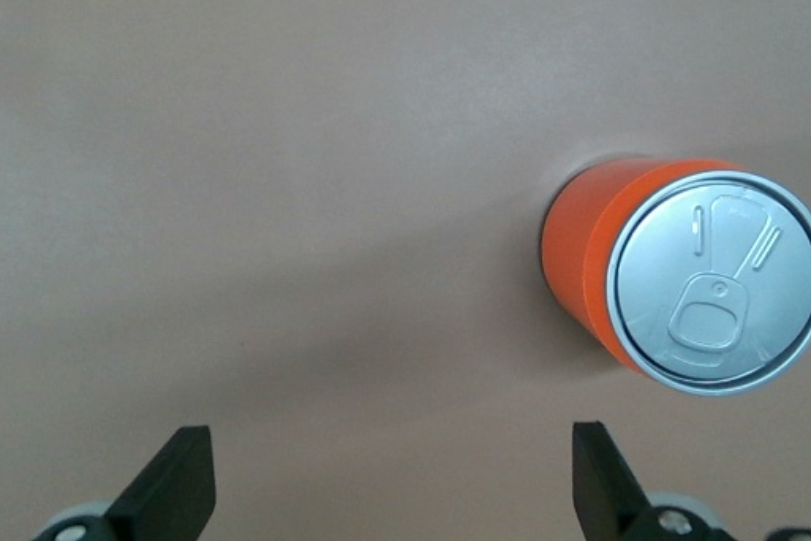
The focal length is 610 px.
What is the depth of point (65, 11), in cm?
61.4
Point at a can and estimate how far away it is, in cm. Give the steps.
Pixel: (691, 263)
Edge pixels: (639, 371), (731, 162)
Apparent span = √((731 - 639)² + (371 - 162)²) = 228 px
Real span ≈ 16.6 cm
Distance from the camera = focal length × real span / apparent span = 610 × 16.6 / 228 = 44.4 cm
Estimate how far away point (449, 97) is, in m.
0.625
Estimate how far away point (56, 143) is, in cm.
62.6
